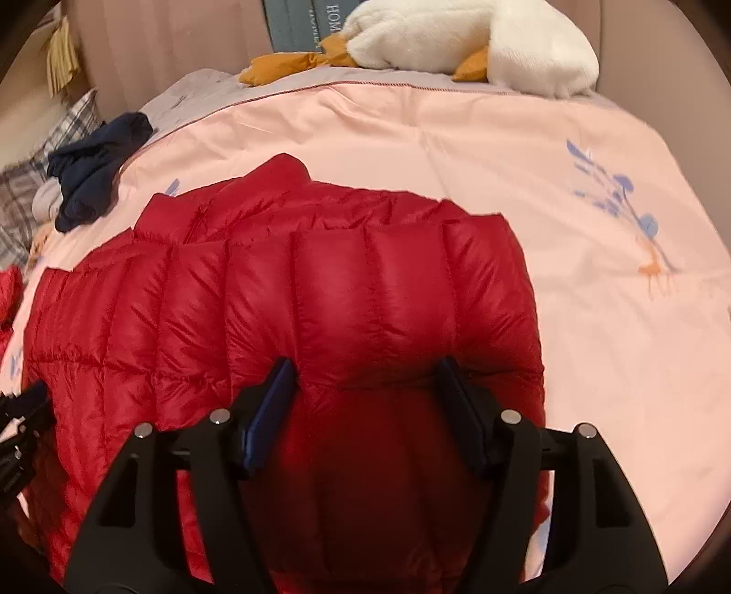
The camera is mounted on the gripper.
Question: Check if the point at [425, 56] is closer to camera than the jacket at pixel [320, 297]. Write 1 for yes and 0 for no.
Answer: 0

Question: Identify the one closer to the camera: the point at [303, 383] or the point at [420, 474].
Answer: point at [420, 474]

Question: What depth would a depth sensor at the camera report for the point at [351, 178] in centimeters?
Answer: 25.1

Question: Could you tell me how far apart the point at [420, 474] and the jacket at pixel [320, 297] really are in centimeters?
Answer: 7.5

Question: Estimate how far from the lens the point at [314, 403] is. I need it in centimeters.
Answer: 9.7

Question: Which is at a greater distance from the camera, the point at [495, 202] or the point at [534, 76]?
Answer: point at [534, 76]

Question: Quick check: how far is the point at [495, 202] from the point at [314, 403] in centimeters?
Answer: 20.4

